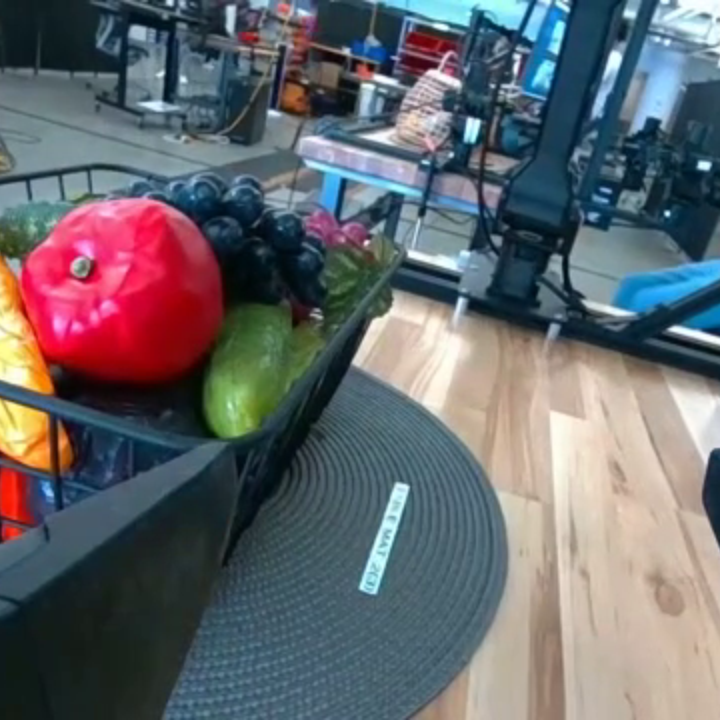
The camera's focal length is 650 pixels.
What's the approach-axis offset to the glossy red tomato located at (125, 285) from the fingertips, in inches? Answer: 4.3 in
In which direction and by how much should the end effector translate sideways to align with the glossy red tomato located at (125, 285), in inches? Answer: left: 4.3 in
